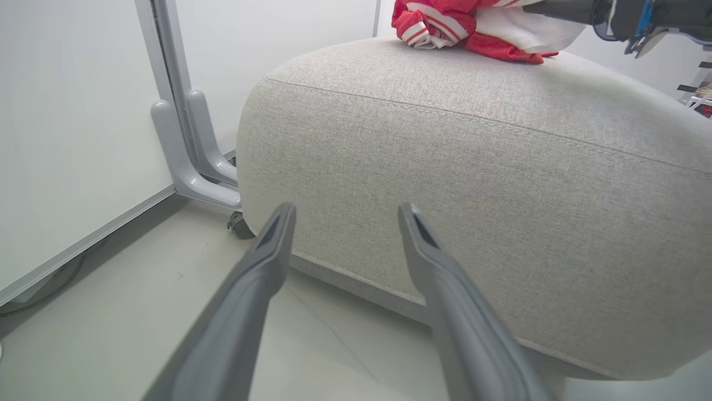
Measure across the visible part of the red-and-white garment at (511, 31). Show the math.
Real span ≈ 19.8 cm
Edges: (396, 31), (581, 31)
Apparent span = 581 − 396 = 185 px
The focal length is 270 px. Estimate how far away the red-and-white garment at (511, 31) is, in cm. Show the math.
Depth = focal length × real span ÷ apparent span = 270 × 19.8 ÷ 185 = 28.9 cm
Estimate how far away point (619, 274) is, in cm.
21.1
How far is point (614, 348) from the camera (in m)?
0.242
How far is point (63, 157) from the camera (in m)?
0.354
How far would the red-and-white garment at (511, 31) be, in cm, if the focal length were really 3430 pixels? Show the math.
Depth = focal length × real span ÷ apparent span = 3430 × 19.8 ÷ 185 = 367.1 cm
